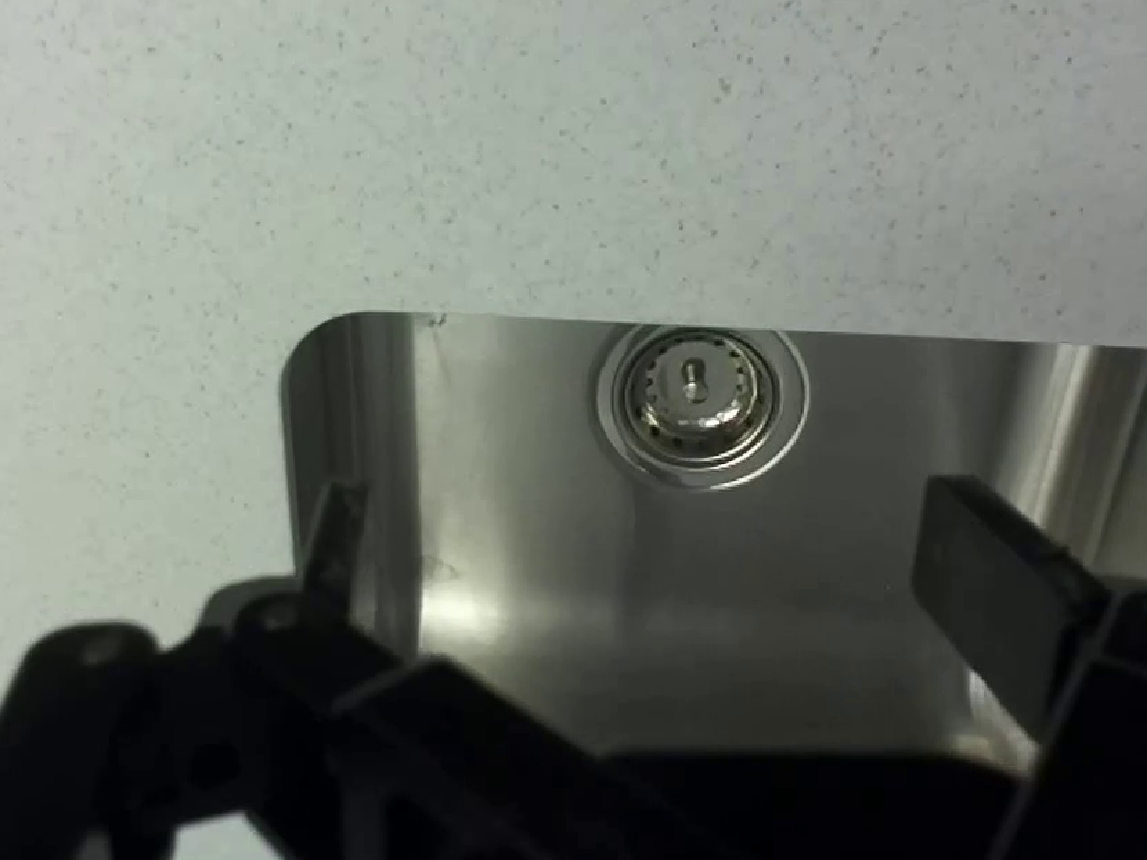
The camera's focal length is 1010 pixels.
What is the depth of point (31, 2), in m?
0.376
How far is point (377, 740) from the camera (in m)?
0.089
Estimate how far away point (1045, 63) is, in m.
0.327
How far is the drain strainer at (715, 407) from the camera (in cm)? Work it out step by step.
True span ≈ 11.5 cm
Endpoints: (599, 407), (804, 407)
Span in the image = 804 − 599 = 205 px
Depth = focal length × true span / span in the image = 1010 × 11.5 / 205 = 56.7 cm
